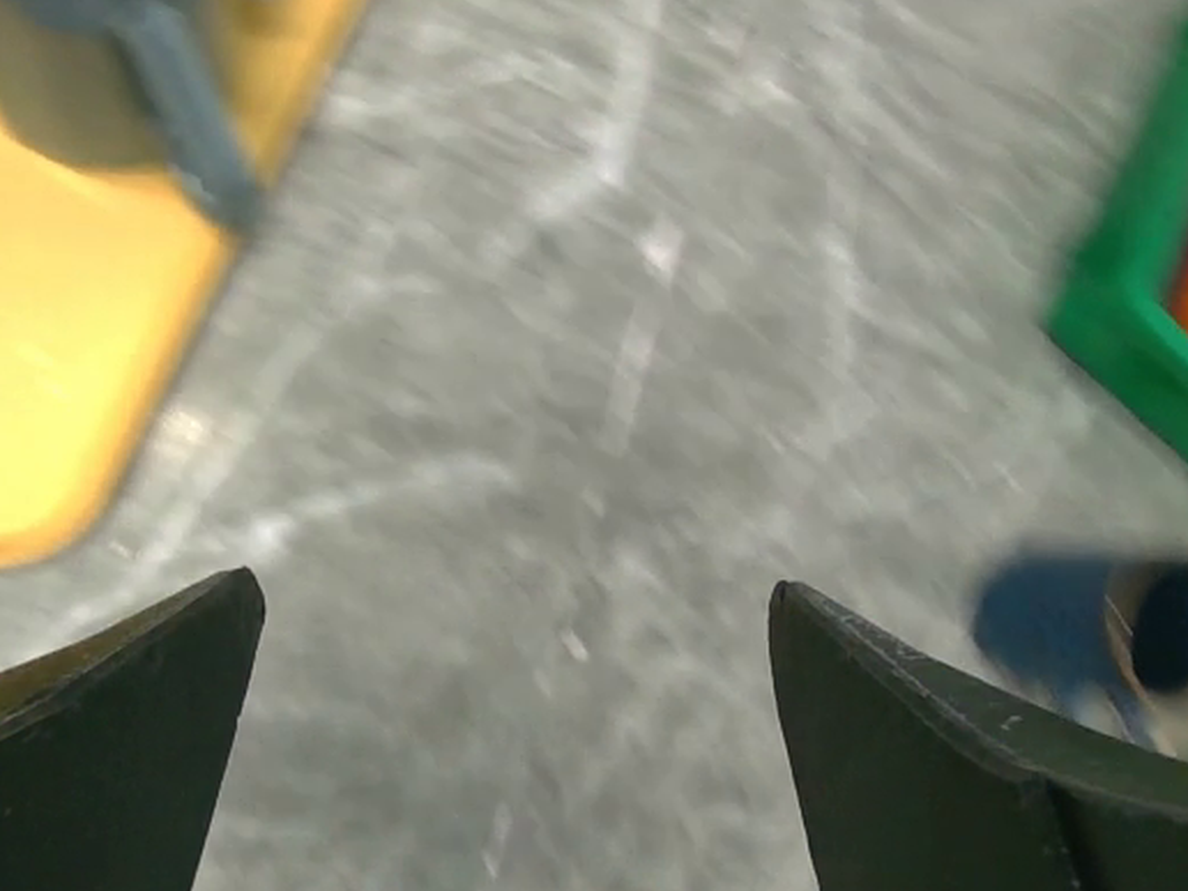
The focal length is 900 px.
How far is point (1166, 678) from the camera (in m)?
0.362
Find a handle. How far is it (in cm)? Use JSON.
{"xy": [160, 37], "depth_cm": 22.7}
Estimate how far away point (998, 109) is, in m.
0.431
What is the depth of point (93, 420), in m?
0.287
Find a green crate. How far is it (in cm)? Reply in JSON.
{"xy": [1110, 323], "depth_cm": 39.6}
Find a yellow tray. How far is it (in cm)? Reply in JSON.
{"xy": [10, 300], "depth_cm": 28.3}
